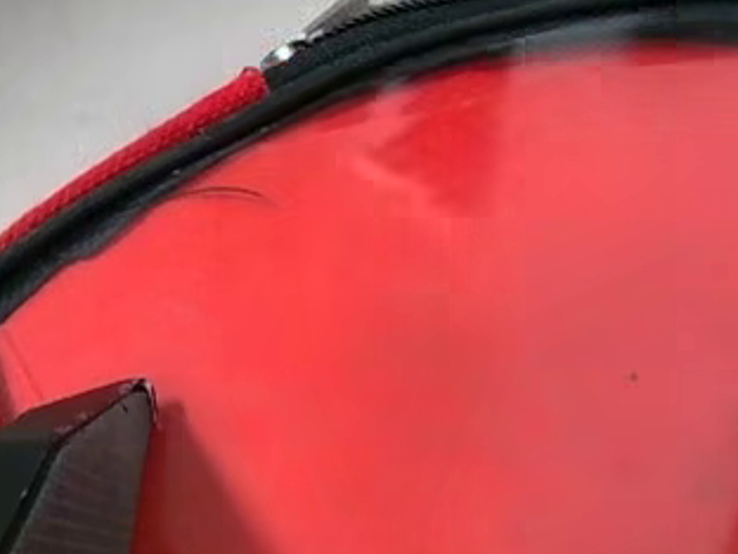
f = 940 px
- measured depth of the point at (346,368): 0.109 meters
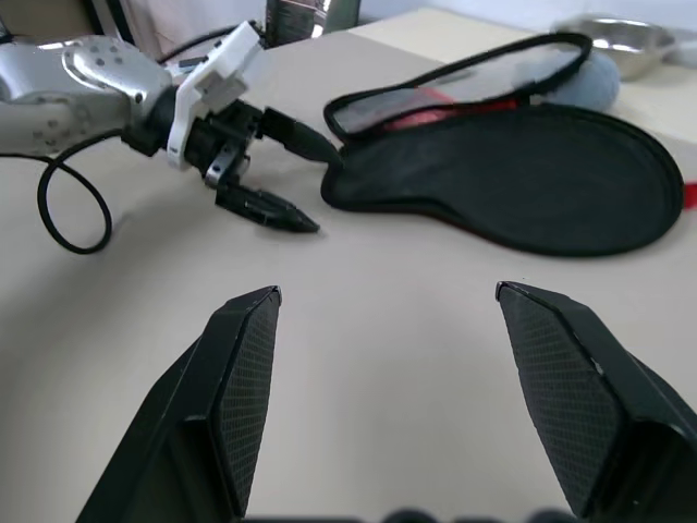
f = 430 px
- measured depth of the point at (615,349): 0.069 meters
